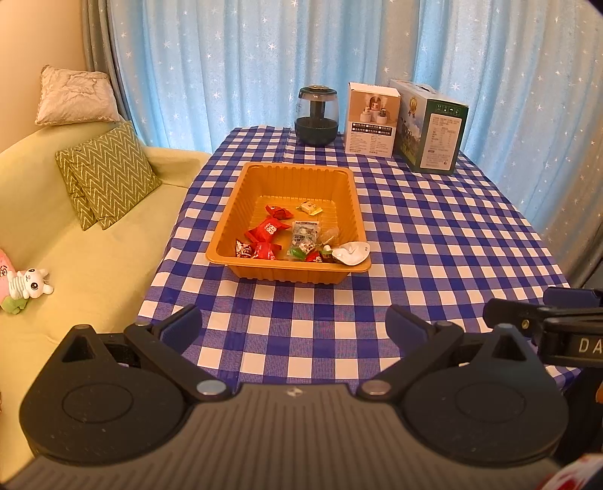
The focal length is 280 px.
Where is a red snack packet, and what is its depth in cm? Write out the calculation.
Location: (275, 211)
Opposite edges: (265, 208), (291, 217)
Apparent size = sqrt((291 - 265)^2 + (217 - 208)^2) = 28 px
True size ≈ 5.1 cm
Depth = focal length * true size / apparent size = 280 * 5.1 / 28 = 51.0 cm
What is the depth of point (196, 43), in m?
0.93
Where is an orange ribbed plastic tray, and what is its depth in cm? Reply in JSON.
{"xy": [275, 184], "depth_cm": 56.1}
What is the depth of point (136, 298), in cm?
80.8
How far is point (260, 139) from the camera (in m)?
0.81
